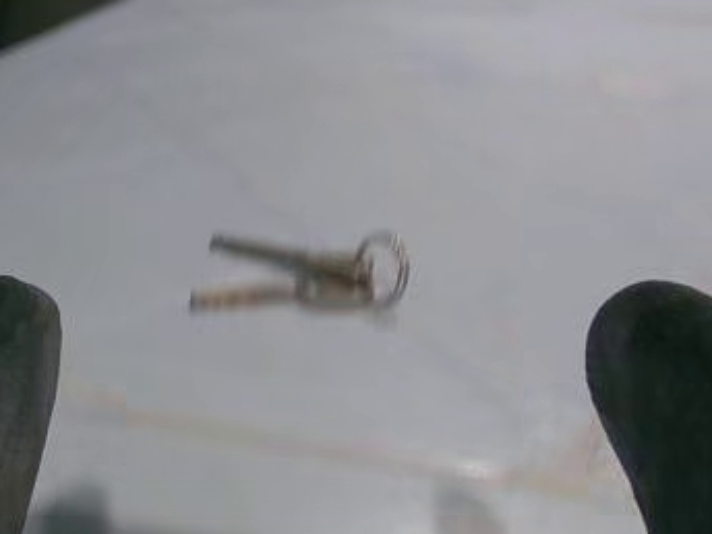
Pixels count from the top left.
Prompt: Find the depth of the keys at (305,272). In centimetres, please. Digits only.
Response: 27.6

Prompt: Find the depth of point (661,15). In centimetres, please. Digits only.
Response: 76.3

Prompt: Find the depth of point (342,129). In centimetres, please. Digits only.
Response: 41.7

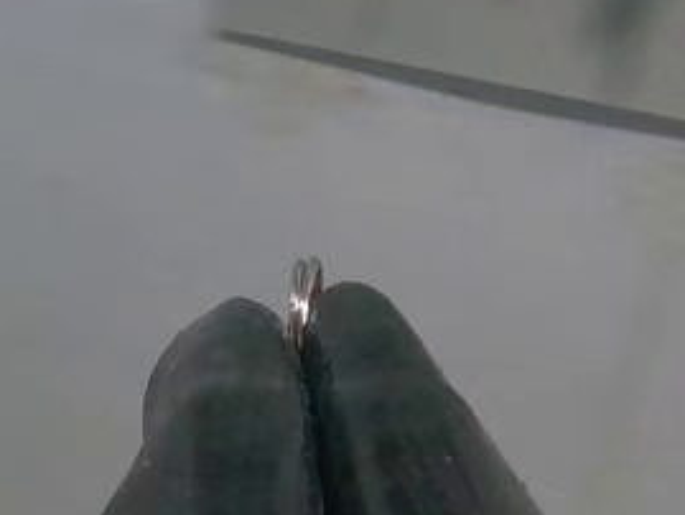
Prompt: Find the depth of point (441,447). In centimetres, please. Digits only.
Response: 7.2

Prompt: Find the depth of point (558,100). In centimetres, please. Digits only.
Response: 58.0

Prompt: Find the depth of point (403,136). In centimetres, please. Digits only.
Response: 61.4

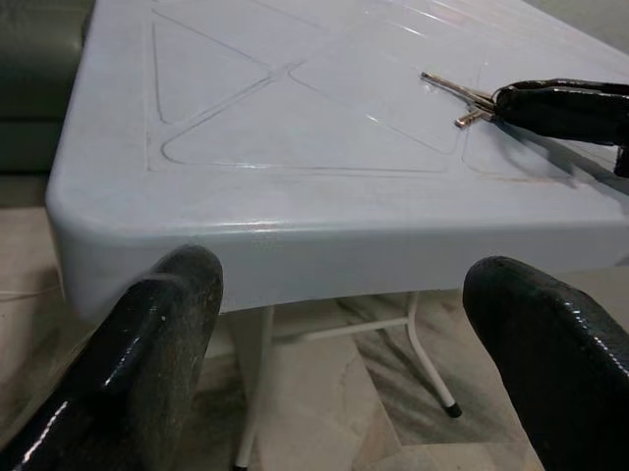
Prompt: Find the depth of the keys at (476,98). In centimetres, please. Digits only.
Response: 29.1

Prompt: Find the depth of point (196,125). In centimetres, please. Digits only.
Response: 17.6

Prompt: Find the depth of point (85,225). In centimetres, please. Digits only.
Response: 11.6

